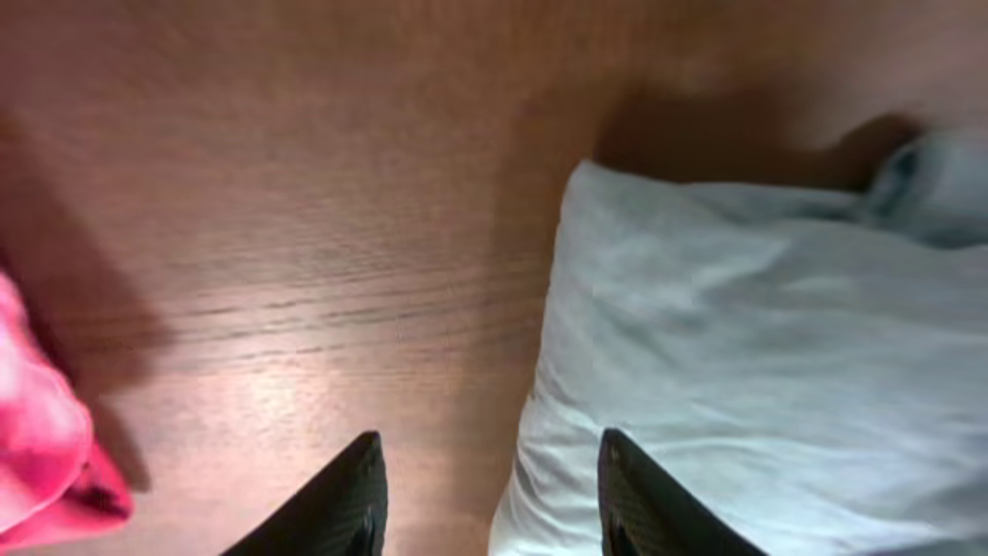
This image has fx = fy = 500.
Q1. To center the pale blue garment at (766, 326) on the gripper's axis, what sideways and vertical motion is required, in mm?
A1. 73 right; 2 up

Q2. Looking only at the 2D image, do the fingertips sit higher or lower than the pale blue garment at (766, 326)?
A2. lower

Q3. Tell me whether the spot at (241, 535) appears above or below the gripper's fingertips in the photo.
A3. below

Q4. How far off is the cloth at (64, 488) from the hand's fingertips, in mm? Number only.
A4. 195

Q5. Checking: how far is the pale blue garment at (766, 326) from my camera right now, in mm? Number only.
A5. 134

